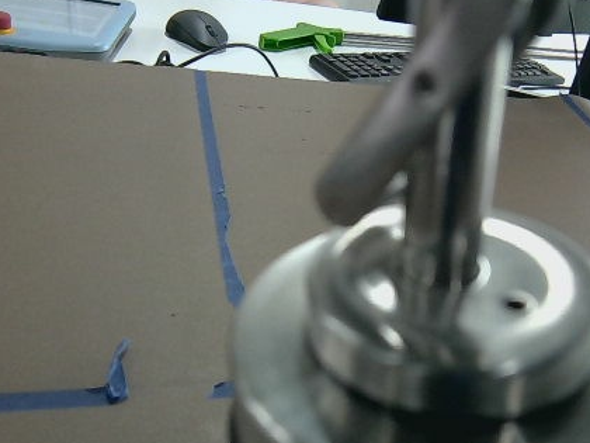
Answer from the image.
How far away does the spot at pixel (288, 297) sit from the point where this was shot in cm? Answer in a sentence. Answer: The distance between the lens and the spot at pixel (288, 297) is 16.0 cm.
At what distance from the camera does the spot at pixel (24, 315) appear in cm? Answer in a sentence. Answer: As far as I can tell, the spot at pixel (24, 315) is 32.1 cm from the camera.
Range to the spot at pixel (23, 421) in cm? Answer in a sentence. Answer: The depth of the spot at pixel (23, 421) is 26.8 cm.
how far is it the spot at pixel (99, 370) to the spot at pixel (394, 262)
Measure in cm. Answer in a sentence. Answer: The 3D distance between the spot at pixel (99, 370) and the spot at pixel (394, 262) comes to 19.4 cm.
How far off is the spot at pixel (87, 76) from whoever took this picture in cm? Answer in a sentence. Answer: The spot at pixel (87, 76) sits 58.2 cm from the camera.
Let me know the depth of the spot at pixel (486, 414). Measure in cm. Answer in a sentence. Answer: The distance between the lens and the spot at pixel (486, 414) is 12.3 cm.
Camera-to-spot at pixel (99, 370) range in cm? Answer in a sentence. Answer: The camera sees the spot at pixel (99, 370) at a depth of 29.7 cm.
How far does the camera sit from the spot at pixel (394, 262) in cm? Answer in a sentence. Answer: The z-distance from the camera to the spot at pixel (394, 262) is 14.8 cm.
